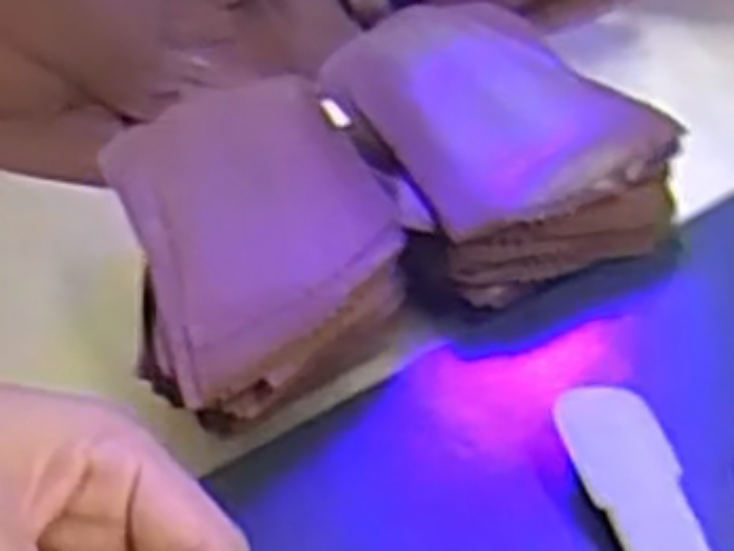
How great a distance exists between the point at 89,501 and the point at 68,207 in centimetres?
19.6

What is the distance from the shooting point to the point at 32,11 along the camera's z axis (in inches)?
19.17

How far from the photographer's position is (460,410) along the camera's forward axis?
15.84 inches

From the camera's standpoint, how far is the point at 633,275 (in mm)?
416

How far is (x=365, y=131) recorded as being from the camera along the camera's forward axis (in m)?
0.412

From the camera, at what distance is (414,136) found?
0.410 metres

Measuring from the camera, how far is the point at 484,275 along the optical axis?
16.05 inches

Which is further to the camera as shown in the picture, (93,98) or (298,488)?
(93,98)

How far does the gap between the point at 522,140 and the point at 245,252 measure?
8.4 cm

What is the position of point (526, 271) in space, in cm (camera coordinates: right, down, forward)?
(4.5, -0.1, 40.7)

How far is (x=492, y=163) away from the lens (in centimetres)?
40.4

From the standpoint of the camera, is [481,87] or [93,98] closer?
[481,87]

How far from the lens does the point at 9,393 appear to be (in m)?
0.317

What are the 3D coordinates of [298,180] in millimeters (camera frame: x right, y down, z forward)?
(-19, -26, 399)

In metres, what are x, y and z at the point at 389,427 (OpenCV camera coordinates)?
(0.006, 0.042, 0.400)

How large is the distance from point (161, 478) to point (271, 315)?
79mm

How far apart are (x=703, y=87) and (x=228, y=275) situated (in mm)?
190

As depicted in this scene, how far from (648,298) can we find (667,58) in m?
0.110

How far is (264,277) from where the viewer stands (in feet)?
1.254

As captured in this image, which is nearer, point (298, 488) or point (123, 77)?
point (298, 488)

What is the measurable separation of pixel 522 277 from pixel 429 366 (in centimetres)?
3.6
